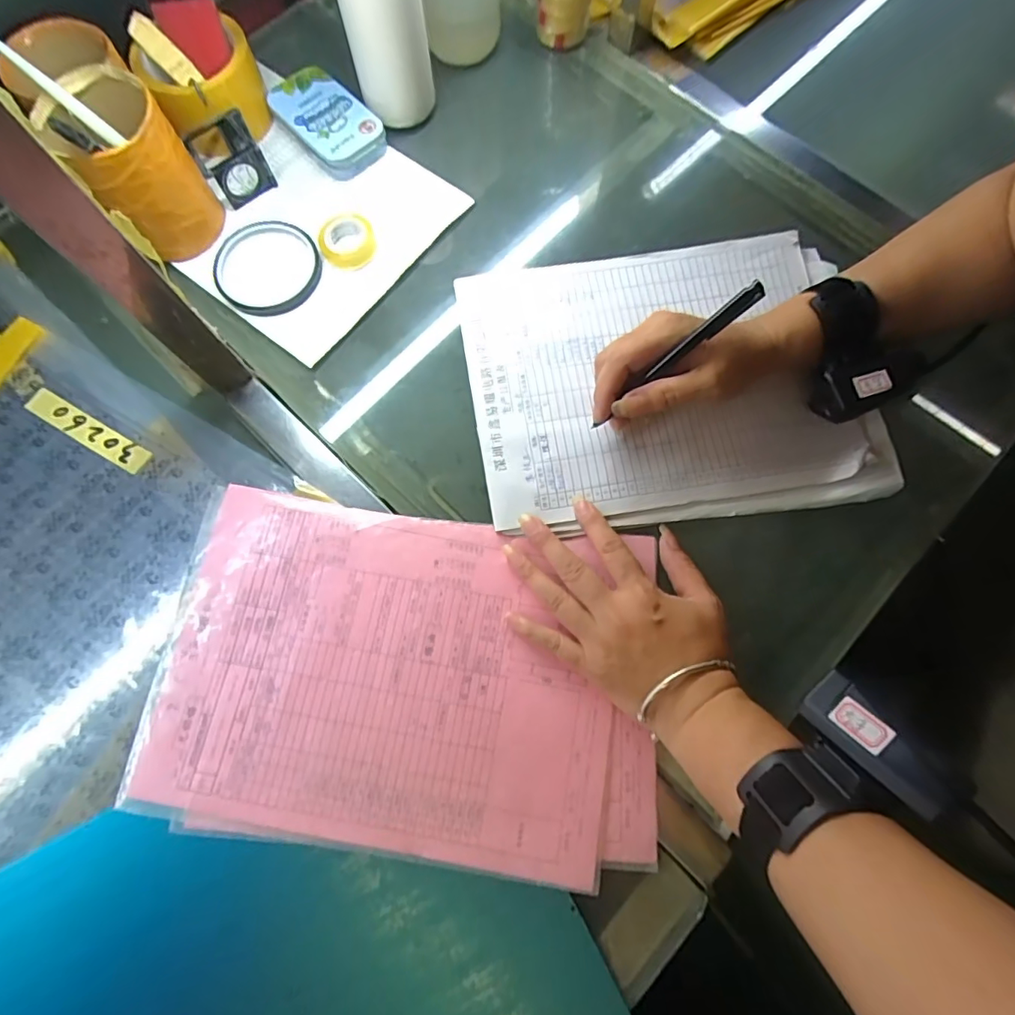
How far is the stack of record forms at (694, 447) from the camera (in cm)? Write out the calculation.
Edges: (484, 472), (882, 419)
Actual size ~ 31.3 cm
Size in the image = sqrt((882 - 484)**2 + (472 - 419)**2) = 402 px
Focal length ~ 520 px
Distance from the camera = focal length * actual size / size in the image = 520 * 31.3 / 402 = 40.5 cm
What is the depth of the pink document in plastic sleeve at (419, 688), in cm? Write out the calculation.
Edges: (152, 685), (655, 766)
Actual size ~ 34.4 cm
Size in the image = sqrt((655 - 152)**2 + (766 - 685)**2) = 509 px
Distance from the camera = focal length * actual size / size in the image = 520 * 34.4 / 509 = 35.1 cm
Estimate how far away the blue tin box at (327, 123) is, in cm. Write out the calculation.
Edges: (287, 77), (372, 164)
Actual size ~ 10.8 cm
Size in the image = sqrt((372 - 287)**2 + (164 - 77)**2) = 122 px
Distance from the camera = focal length * actual size / size in the image = 520 * 10.8 / 122 = 46.0 cm
